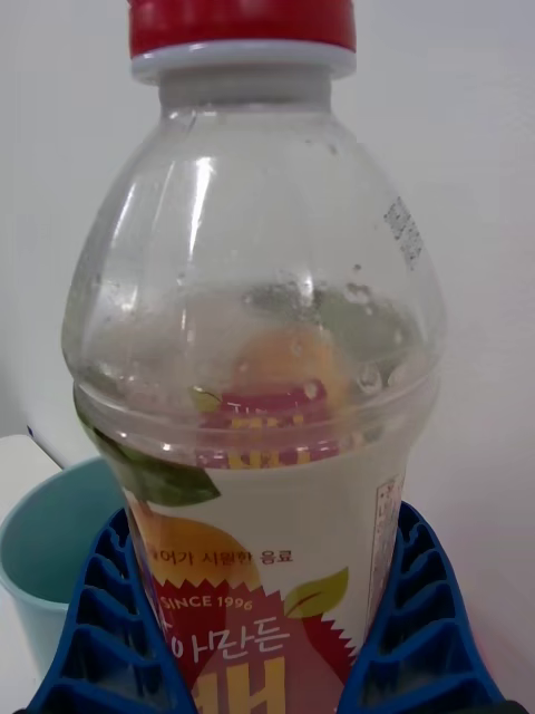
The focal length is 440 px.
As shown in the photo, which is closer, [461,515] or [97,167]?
[461,515]

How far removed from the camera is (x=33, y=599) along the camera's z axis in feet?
0.817

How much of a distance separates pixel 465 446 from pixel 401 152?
14.6 centimetres

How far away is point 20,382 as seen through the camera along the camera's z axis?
31.06 inches

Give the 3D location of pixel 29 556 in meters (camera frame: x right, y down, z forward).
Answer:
(-0.171, 0.143, 0.316)

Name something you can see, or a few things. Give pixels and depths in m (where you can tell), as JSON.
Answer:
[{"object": "bottle", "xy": [262, 368]}, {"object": "light blue bin", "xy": [45, 558], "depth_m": 0.335}]

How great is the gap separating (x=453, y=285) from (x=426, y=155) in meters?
0.059

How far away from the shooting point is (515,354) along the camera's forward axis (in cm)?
19.1

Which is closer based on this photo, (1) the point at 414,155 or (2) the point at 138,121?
(1) the point at 414,155

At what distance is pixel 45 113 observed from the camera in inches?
17.20

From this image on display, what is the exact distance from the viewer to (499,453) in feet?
0.680

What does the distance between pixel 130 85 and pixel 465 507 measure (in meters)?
0.368

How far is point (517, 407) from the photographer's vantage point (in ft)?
0.643

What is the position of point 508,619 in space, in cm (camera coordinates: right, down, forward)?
(13.1, 13.8, 23.0)

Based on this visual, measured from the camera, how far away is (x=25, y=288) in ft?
2.065

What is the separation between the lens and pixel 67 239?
1.591 feet

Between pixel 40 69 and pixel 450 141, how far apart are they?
0.420 metres

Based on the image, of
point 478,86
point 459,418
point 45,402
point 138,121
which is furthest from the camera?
point 45,402
